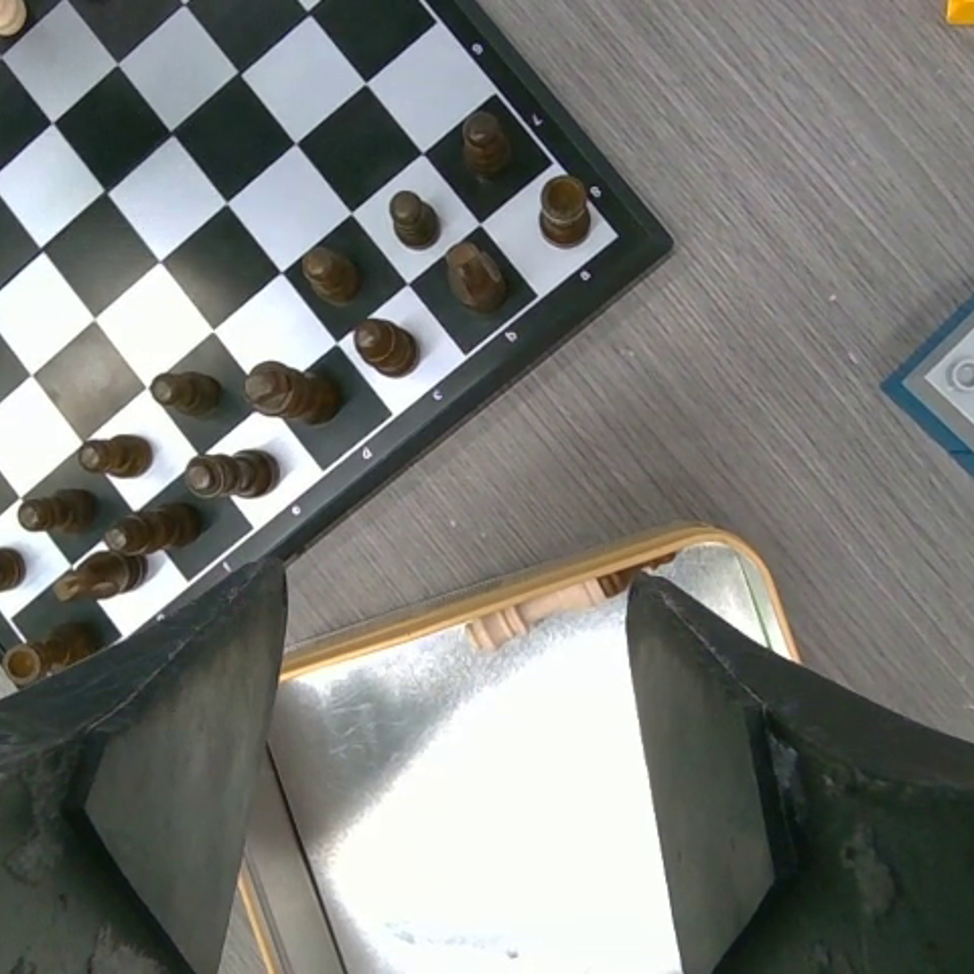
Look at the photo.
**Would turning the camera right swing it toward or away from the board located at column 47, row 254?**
away from

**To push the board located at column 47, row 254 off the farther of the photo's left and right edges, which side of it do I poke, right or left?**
left

